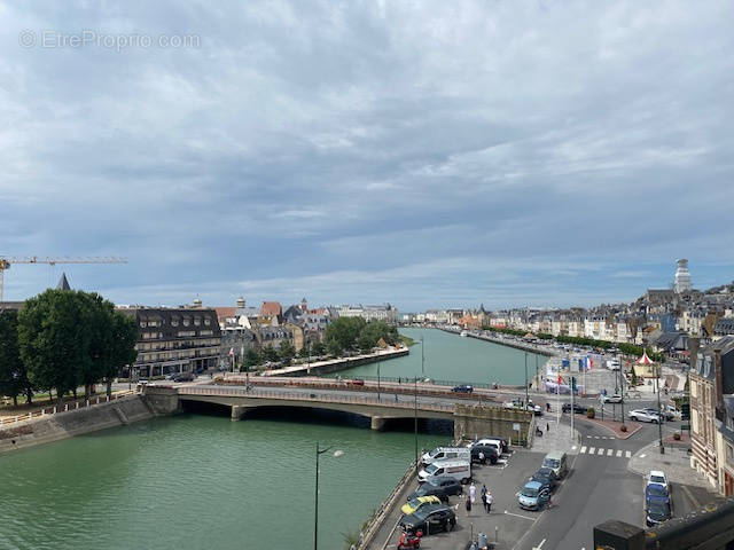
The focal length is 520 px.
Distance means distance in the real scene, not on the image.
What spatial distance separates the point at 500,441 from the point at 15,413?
5338 cm

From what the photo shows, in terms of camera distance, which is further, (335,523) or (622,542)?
(335,523)

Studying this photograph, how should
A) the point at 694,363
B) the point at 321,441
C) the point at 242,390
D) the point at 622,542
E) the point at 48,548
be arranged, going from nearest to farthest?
the point at 622,542 < the point at 48,548 < the point at 694,363 < the point at 321,441 < the point at 242,390

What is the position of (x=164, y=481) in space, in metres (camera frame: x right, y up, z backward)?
(-16.80, -17.18, -42.97)

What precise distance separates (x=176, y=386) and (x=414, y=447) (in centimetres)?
4095

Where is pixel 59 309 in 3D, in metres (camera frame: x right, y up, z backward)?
(-36.66, -4.16, -61.62)

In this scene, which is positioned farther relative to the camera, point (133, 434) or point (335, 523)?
point (133, 434)

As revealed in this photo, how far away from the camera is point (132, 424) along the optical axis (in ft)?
214

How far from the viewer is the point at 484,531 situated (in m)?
27.2

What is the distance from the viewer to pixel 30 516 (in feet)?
118

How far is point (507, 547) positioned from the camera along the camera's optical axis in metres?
25.1

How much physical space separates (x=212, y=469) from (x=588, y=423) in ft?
122

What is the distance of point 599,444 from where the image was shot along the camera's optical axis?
44.9 metres

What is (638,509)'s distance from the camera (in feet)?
97.0

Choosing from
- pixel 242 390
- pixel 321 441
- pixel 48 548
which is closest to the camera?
pixel 48 548

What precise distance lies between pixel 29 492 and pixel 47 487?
142 centimetres

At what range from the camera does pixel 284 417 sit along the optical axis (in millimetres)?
70562

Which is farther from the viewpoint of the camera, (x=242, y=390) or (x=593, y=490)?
(x=242, y=390)

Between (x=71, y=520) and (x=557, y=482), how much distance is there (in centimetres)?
3311

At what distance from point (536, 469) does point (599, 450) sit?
850 cm

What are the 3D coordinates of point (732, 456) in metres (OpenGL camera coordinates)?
(21.33, -10.61, -30.22)

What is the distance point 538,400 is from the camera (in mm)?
66062

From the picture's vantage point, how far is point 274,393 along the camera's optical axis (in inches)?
2660
